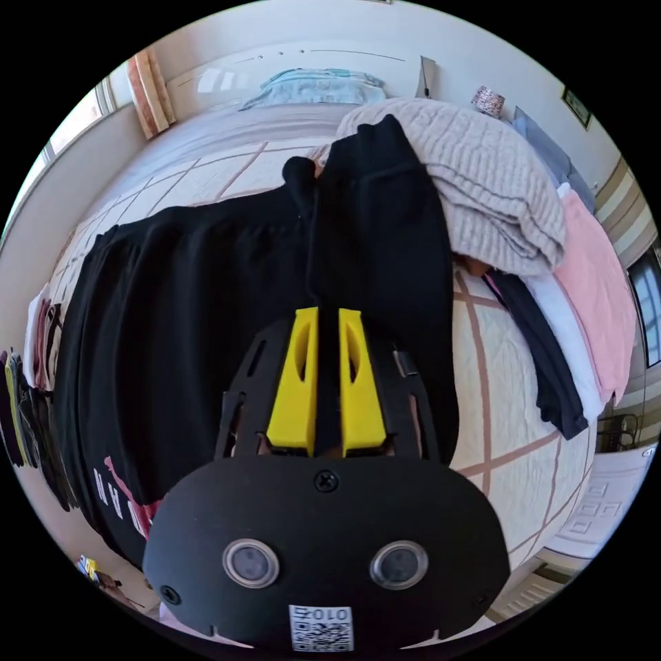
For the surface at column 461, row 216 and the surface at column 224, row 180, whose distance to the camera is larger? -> surface at column 224, row 180
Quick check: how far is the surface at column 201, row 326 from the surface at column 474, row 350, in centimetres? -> 29.9
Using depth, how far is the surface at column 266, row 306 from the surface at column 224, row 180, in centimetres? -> 32.1
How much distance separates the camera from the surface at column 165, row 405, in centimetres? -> 14.9
